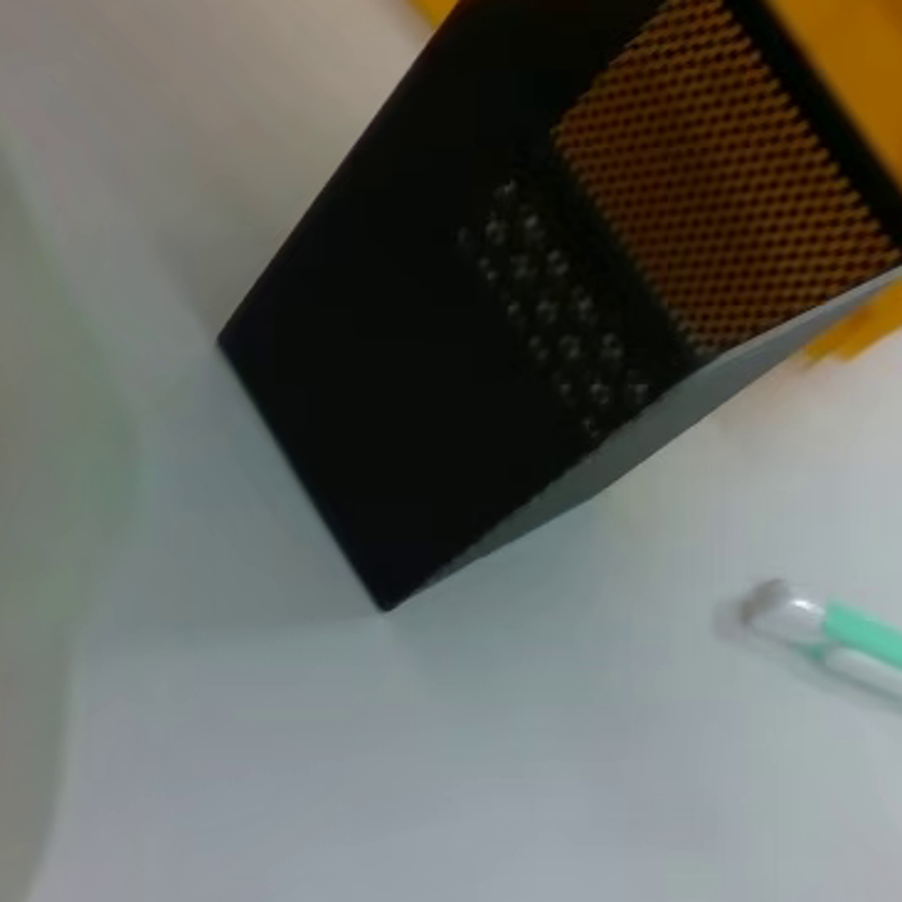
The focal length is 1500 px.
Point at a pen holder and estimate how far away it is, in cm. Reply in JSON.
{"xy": [526, 299], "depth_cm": 25.0}
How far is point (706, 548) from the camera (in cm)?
36.2
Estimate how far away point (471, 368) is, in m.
0.266
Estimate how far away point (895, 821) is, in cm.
34.8
